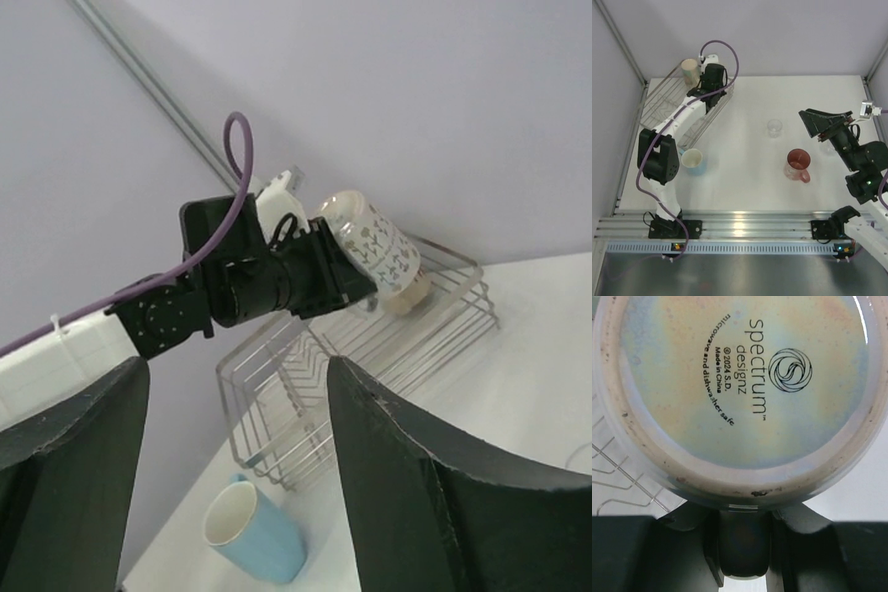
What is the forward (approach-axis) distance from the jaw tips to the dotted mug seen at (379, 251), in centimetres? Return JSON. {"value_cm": 31}
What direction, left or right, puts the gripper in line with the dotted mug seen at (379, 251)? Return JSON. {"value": "right"}
